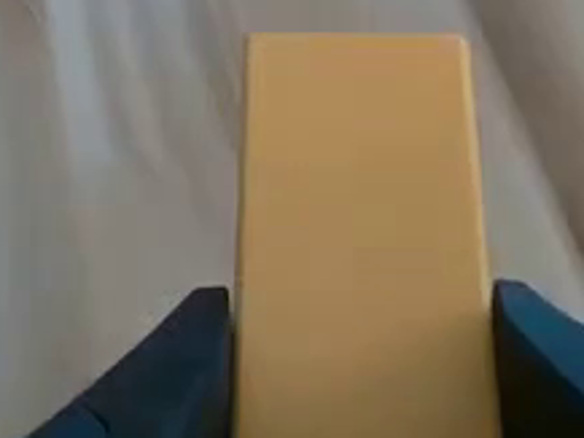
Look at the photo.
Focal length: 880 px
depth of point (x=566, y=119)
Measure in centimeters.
Around 17.7 centimeters.

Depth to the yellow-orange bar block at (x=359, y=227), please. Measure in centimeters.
Around 10.9 centimeters.

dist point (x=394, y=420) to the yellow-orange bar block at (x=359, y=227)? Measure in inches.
Around 0.9 inches.

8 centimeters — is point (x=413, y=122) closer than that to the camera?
No.

